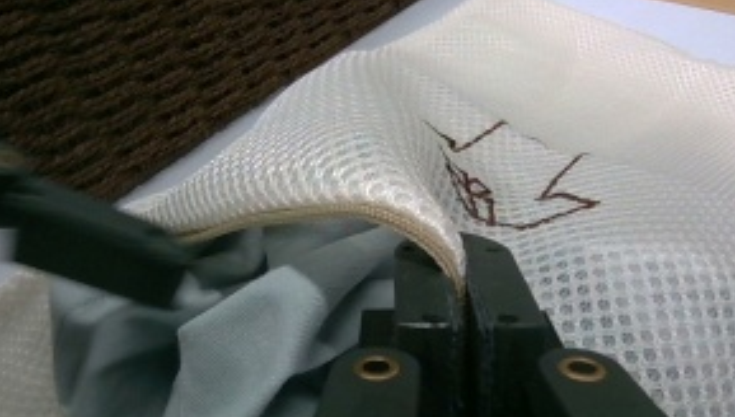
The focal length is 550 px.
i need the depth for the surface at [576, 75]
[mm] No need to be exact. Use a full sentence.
In this image, the depth of the surface at [576, 75] is roughly 304 mm.
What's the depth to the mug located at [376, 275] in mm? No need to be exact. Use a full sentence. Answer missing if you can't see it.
missing
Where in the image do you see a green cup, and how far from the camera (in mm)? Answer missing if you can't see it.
missing
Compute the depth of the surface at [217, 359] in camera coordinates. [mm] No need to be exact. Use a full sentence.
The camera's distance to the surface at [217, 359] comes out to 114 mm.
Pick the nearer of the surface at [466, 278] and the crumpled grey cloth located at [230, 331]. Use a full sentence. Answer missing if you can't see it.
Of the surface at [466, 278] and the crumpled grey cloth located at [230, 331], the one in front from the camera's view is the surface at [466, 278].
